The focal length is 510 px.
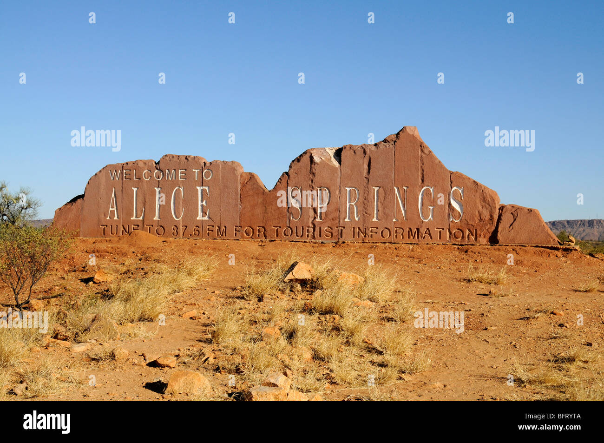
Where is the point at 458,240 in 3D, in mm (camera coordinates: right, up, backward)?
(3857, -457, -12469)

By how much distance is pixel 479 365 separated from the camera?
245 inches

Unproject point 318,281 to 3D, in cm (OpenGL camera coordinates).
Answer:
(28, -106, -899)

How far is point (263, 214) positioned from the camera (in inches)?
514

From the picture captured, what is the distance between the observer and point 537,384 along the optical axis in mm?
5477

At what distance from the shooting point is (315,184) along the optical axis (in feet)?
42.3

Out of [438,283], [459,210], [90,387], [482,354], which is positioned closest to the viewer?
[90,387]

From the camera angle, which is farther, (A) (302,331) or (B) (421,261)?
(B) (421,261)

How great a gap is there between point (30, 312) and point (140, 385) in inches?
148

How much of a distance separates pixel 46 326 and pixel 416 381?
5140 mm

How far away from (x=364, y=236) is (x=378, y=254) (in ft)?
3.82

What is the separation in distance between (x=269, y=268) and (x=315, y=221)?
3166 mm

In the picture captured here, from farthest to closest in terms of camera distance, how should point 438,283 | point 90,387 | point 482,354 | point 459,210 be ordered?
point 459,210 → point 438,283 → point 482,354 → point 90,387

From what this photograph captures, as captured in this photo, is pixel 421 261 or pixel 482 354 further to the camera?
pixel 421 261

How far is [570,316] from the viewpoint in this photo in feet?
25.2

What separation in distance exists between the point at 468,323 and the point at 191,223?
7.93 metres

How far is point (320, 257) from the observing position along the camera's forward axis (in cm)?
1106

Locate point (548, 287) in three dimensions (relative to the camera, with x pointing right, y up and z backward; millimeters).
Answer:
(4703, -1259, -9672)

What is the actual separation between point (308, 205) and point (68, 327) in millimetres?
6984

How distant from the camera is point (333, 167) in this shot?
12859 millimetres

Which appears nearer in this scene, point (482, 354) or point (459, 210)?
point (482, 354)

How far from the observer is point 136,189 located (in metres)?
13.6

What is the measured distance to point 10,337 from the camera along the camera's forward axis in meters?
6.17
